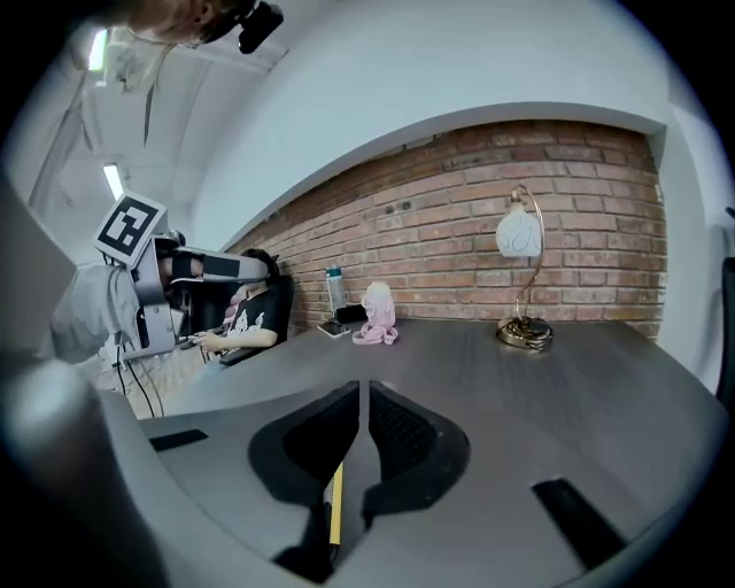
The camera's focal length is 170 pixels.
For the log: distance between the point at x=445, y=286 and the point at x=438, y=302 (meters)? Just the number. 0.065
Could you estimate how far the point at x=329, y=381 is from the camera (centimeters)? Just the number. 35.1
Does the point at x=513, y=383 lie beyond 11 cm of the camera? Yes.
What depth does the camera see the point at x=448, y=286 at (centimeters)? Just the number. 57.9
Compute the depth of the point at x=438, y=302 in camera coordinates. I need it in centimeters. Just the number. 61.0
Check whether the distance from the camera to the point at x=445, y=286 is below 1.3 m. Yes.
